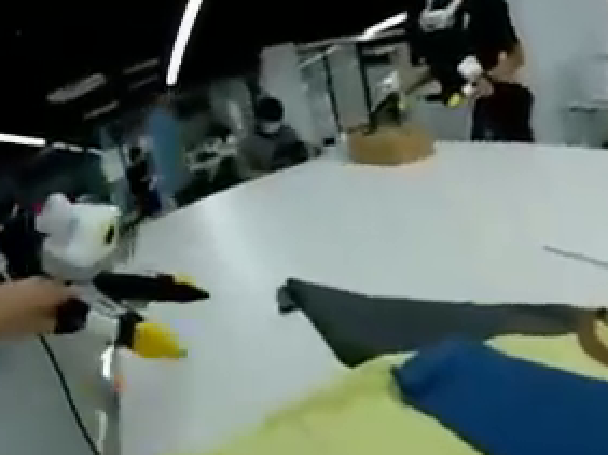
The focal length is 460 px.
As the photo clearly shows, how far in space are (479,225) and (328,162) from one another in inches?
47.92

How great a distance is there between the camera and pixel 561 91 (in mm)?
2570

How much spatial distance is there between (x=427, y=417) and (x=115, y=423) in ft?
1.175

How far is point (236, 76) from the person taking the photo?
5.638 meters

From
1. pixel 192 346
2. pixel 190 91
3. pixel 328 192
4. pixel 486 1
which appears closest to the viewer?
pixel 192 346

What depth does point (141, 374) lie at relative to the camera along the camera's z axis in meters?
0.559

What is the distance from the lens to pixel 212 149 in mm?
5599

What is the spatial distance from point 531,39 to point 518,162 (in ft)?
6.366

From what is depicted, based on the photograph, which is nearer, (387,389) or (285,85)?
(387,389)

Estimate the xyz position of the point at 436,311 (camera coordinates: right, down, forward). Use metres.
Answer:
(0.141, 0.090, 0.466)

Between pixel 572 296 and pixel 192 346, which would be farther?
pixel 192 346

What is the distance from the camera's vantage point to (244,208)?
1.427 metres

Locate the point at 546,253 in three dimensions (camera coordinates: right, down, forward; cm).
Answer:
(30.8, 2.8, 52.6)

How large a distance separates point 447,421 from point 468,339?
0.105m

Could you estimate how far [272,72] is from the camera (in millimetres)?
5722

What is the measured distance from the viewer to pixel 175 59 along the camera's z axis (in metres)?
5.216

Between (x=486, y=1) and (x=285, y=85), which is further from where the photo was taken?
(x=285, y=85)

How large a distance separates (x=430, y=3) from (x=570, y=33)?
1.624 m

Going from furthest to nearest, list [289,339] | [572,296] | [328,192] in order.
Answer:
1. [328,192]
2. [289,339]
3. [572,296]

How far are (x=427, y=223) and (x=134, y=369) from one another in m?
0.529

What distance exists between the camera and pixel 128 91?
5.344 metres

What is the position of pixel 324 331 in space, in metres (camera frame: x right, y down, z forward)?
(0.021, 0.114, 0.501)

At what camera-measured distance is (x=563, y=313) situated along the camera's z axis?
37.9 cm
